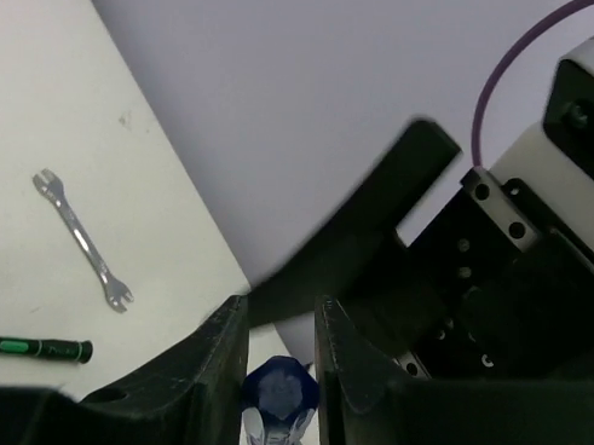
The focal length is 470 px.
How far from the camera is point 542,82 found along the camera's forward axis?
664 mm

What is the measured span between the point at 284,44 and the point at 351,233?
618 mm

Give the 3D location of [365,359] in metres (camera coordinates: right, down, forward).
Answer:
(0.013, 0.027, 0.090)

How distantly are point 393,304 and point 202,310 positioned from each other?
0.443m

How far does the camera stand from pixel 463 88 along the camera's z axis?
0.709 m

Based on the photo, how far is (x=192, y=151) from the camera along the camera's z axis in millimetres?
799

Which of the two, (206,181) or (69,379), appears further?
(206,181)

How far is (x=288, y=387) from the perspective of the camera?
0.128 m

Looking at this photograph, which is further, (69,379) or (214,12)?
(214,12)

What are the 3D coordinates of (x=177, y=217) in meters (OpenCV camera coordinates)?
(-0.167, -0.007, 0.663)

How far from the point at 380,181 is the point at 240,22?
0.647 metres

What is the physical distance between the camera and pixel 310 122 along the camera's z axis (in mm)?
758

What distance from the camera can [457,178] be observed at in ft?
2.344

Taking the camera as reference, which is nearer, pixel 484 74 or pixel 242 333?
pixel 242 333

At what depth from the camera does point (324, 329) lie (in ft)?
0.363

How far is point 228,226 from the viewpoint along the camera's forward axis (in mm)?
809

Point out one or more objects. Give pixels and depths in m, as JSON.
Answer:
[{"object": "blue-handled screwdriver", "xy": [280, 397], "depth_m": 0.127}]

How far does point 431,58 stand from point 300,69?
0.196 m
